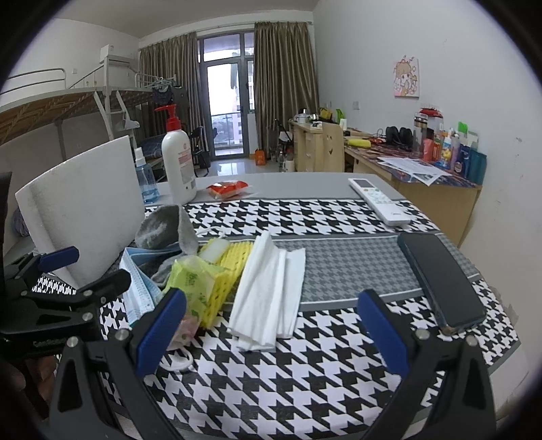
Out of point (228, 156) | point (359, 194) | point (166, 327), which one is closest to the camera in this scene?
point (166, 327)

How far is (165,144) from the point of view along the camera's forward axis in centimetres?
31.6

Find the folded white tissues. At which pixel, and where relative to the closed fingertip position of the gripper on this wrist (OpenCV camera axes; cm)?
[268, 298], offset (-0.4, 2.3, 4.6)

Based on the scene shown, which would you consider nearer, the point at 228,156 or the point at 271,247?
the point at 271,247

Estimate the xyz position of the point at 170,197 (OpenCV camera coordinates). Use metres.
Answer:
(-0.227, -0.073, 0.422)

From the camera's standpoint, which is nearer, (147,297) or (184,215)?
(147,297)

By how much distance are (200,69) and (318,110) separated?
2.32 meters

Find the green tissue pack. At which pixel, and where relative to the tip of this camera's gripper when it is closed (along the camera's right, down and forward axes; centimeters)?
[193, 284], offset (-6.0, 0.4, 1.6)

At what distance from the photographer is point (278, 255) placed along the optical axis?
0.739 feet

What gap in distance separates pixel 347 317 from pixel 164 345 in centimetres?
15.3

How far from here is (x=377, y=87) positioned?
128.0 centimetres

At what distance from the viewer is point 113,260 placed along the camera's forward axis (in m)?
0.23

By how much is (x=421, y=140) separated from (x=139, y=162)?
1185 millimetres

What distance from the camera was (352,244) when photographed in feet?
0.85

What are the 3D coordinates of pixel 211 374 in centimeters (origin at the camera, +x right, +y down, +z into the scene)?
(-4.6, 11.1, 12.7)

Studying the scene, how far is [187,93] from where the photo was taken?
114.41 inches

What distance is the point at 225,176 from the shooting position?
0.51m

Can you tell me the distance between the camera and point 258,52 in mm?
2613

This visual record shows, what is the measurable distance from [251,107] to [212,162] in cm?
129.1
